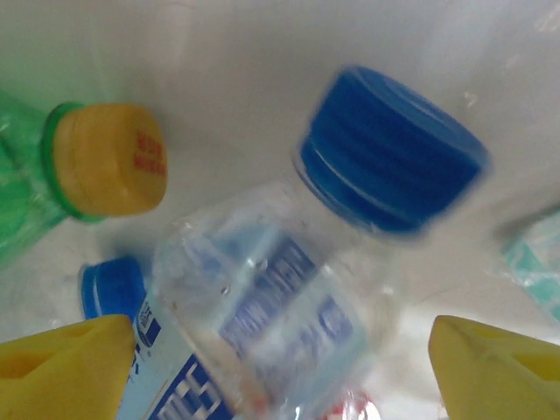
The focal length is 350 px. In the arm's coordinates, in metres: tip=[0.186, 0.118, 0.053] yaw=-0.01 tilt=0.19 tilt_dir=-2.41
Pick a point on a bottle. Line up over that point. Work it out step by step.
Bottle: at (88, 164)
Going straight down, the gripper lands at: (298, 241)
Error right in the picture ≈ -0.047 m
Error up in the picture ≈ 0.045 m
Picture right, in the arm's axes = (cos(yaw), sin(yaw)) = (cos(-0.01), sin(-0.01)) = (1.000, -0.010)
Picture up, in the arm's axes = (-sin(yaw), cos(yaw)) = (0.010, 1.000)
Move = error right · picture right + error up · picture up = -0.047 · (1.000, -0.010) + 0.045 · (0.010, 1.000) = (-0.047, 0.045) m
Goal = tip + move = (0.186, 0.118) + (-0.047, 0.045) = (0.139, 0.163) m
Distance to move = √((-0.047)² + 0.045²) = 0.065 m
Lined up to begin with (within 0.02 m)? 0.065 ≥ 0.02, so no
